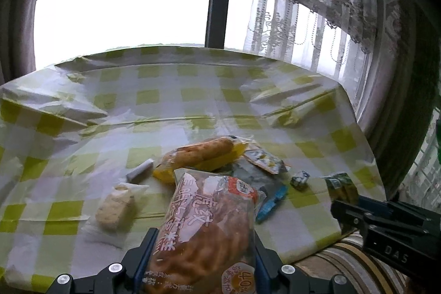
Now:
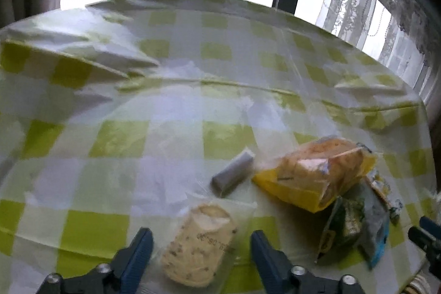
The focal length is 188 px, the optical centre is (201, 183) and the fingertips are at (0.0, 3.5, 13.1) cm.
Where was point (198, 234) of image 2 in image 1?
[112, 198]
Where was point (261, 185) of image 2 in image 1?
[157, 177]
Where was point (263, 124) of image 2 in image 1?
[171, 143]
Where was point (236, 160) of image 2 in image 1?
[142, 165]
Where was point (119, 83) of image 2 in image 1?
[81, 130]
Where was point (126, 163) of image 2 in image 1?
[84, 176]
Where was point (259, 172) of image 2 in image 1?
[155, 170]
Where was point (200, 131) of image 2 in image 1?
[127, 154]
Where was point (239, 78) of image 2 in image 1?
[162, 114]
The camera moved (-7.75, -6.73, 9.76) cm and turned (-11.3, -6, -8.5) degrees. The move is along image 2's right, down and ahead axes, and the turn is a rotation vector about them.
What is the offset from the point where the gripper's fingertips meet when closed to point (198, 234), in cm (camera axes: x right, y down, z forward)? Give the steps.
In image 1: (112, 198)
Lens distortion: small
Corrected for the turn = (112, 198) rotated by (11.3, 6, 8.5) degrees = (136, 150)
Parallax in y = 150 - 234 = -84 px
Pixels from centre = 150 - 183 = -33 px
Depth = (focal length × move down - pixels from centre × move ahead) / parallax = (188 × (-6.73) - (-33) × 9.76) / (-84) = (-1265.24 - (-322.08)) / (-84) = -943.16 / (-84) = 11.2 cm
Right of the camera = (x - centre x) × depth / focal length = (198 - 201) × 11.2 / 188 = -0.2 cm
Down from the camera = (y - centre y) × depth / focal length = (234 - 183) × 11.2 / 188 = 3.0 cm
Offset = (right, down, depth) - fingertips = (-0.2, 3.0, 11.2) - (0.0, 3.5, 13.1) = (-0.2, -0.5, -1.9) cm
Would closing now pinch that exact spot? yes
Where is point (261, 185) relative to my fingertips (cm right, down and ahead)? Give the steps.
In image 1: (157, 177)
Lens distortion: small
Corrected for the turn = (157, 177) rotated by (11.3, 6, 8.5) degrees = (181, 135)
Parallax in x = 181 - 261 = -80 px
Pixels from centre = 181 - 201 = -20 px
Depth = (focal length × move right - pixels from centre × move ahead) / parallax = (188 × (-7.75) - (-20) × 9.76) / (-80) = (-1457 - (-195.2)) / (-80) = -1261.8 / (-80) = 15.8 cm
Right of the camera ≈ 5.2 cm
Down from the camera ≈ 0.1 cm
Offset = (right, down, depth) - fingertips = (5.2, 0.1, 15.8) - (0.0, 3.5, 13.1) = (5.2, -3.4, 2.7) cm
Would closing now pinch that exact spot? no
